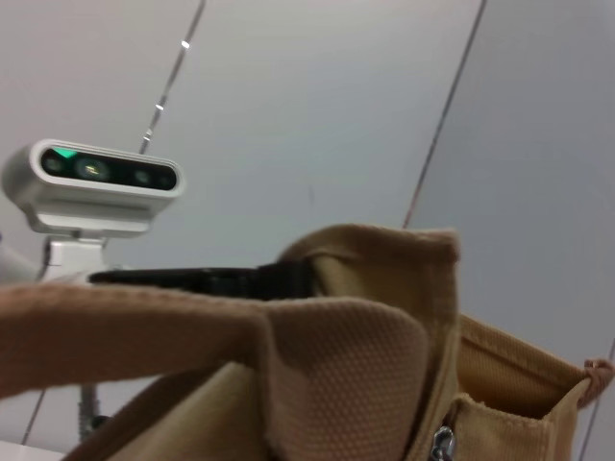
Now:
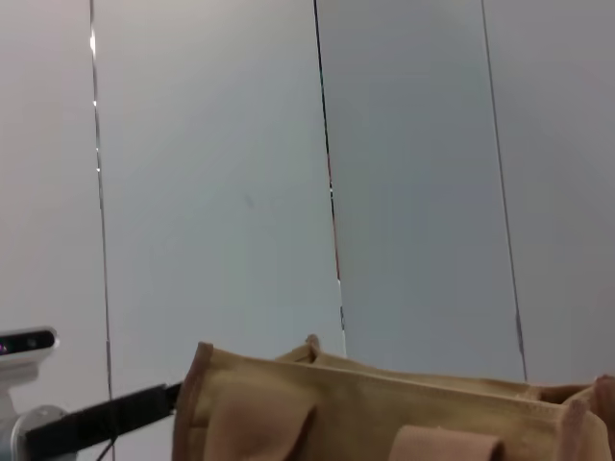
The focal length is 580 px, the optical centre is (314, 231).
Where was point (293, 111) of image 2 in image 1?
[406, 113]
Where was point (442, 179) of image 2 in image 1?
[551, 256]
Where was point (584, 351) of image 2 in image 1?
out of view
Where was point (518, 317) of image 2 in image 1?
out of view
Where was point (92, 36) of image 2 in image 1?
out of view
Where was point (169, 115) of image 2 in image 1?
[269, 58]
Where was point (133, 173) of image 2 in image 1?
[201, 103]
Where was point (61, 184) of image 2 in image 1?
[119, 81]
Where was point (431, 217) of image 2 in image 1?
[517, 296]
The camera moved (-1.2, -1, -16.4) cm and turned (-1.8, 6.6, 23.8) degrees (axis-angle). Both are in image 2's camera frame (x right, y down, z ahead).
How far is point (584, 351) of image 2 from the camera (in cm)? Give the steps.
In image 1: out of view, so can't triangulate
Depth by eye ≈ 66.0 cm
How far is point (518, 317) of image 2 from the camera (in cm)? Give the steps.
In image 1: out of view, so can't triangulate
Depth by eye ≈ 73.2 cm
